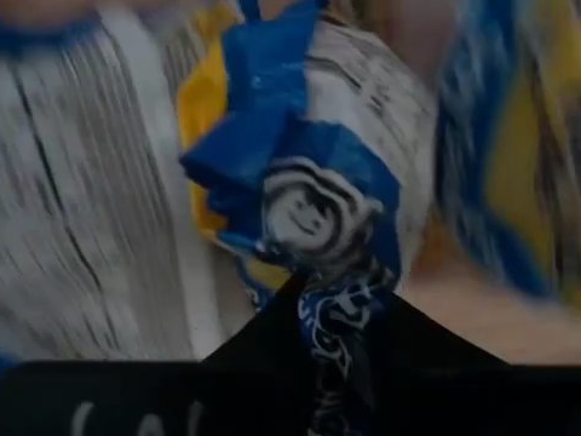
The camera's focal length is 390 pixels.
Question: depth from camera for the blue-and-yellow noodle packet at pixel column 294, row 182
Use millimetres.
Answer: 85 mm

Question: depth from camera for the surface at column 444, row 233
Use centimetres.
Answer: 16.6 cm

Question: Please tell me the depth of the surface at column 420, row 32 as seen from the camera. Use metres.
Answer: 0.139 m

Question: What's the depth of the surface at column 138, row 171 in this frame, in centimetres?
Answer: 13.6 cm

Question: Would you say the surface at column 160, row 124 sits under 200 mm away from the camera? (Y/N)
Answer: Y

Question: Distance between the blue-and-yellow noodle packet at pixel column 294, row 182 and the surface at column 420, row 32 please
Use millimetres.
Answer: 92 mm

